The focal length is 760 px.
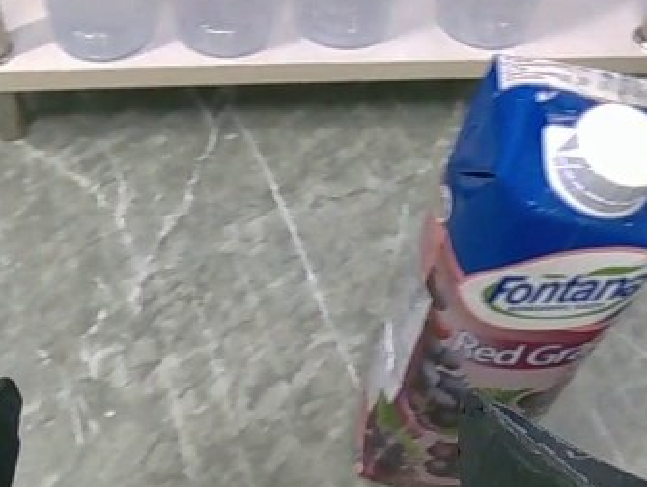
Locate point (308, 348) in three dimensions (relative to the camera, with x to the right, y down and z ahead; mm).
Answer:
(-9, 63, 446)

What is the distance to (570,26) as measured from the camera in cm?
57.7

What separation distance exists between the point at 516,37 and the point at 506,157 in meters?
0.344

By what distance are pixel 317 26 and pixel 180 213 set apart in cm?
15.5

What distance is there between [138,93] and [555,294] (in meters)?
0.401

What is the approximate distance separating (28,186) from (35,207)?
0.020m

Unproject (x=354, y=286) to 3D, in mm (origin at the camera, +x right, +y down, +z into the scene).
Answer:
(19, 28, 480)

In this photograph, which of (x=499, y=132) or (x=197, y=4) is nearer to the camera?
(x=499, y=132)

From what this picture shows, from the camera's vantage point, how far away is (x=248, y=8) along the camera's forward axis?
1.603 feet

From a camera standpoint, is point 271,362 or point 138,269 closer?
point 271,362

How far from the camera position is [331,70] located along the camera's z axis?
523 mm

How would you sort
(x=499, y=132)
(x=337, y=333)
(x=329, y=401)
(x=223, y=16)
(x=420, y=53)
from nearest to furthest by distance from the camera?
(x=499, y=132) < (x=329, y=401) < (x=337, y=333) < (x=223, y=16) < (x=420, y=53)

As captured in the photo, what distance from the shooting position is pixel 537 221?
0.762 ft

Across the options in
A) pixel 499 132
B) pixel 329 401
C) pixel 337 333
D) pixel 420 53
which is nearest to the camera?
pixel 499 132

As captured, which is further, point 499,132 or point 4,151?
point 4,151

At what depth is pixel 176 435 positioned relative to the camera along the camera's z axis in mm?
399

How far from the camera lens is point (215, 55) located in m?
0.504

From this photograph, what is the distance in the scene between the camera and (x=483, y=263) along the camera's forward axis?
0.838 feet

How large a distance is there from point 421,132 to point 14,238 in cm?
30.1

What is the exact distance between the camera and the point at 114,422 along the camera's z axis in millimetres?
399

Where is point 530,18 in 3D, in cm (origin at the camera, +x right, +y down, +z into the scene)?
(14.2, -15.4, 54.9)

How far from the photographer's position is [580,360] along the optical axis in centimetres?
29.1

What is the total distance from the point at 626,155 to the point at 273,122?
1.208ft
